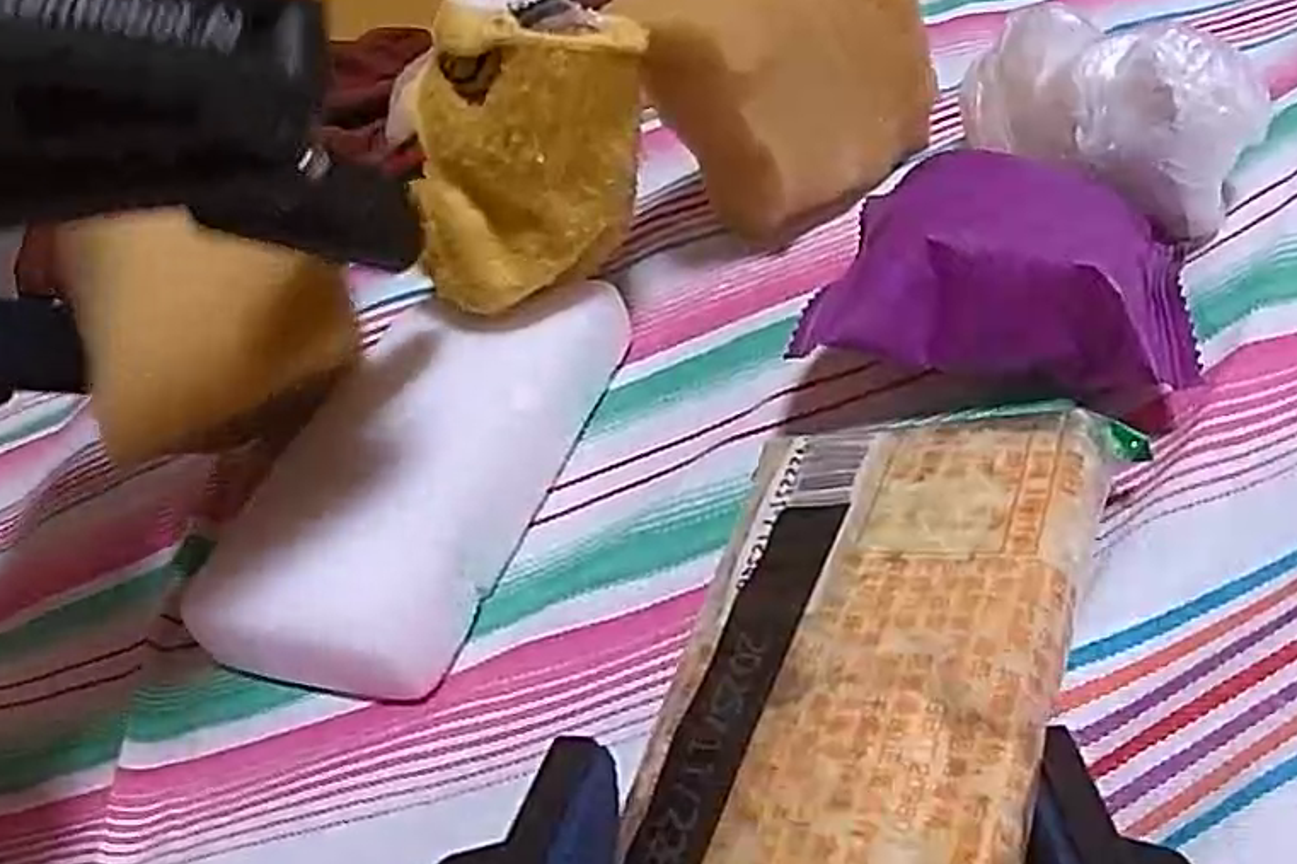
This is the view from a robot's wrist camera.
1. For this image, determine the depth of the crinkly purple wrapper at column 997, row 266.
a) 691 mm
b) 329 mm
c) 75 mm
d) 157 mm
d
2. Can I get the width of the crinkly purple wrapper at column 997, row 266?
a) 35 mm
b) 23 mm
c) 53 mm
c
